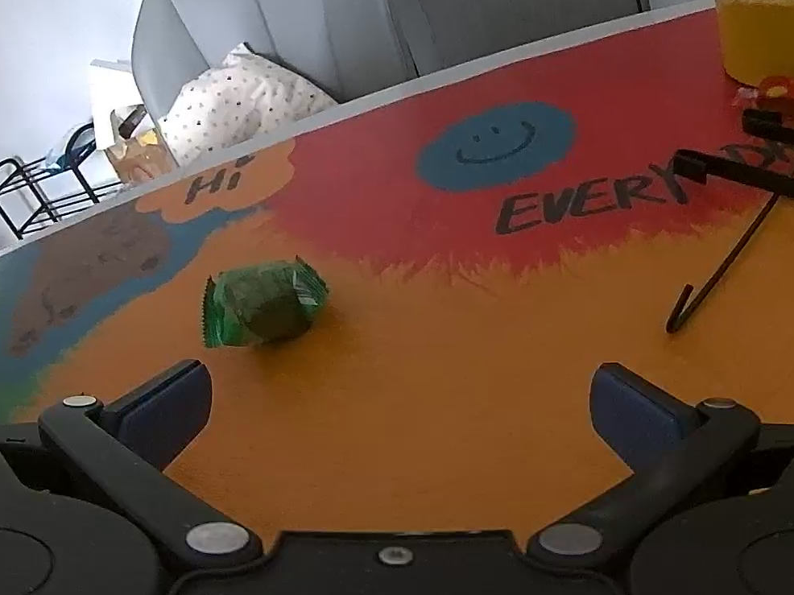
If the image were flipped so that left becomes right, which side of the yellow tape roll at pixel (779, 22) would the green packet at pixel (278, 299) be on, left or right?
right
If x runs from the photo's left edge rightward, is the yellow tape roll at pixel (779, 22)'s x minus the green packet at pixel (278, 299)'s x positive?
yes
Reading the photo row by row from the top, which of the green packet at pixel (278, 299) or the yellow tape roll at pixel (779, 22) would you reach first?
the yellow tape roll
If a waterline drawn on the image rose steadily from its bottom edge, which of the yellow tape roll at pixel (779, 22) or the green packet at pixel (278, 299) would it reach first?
the green packet
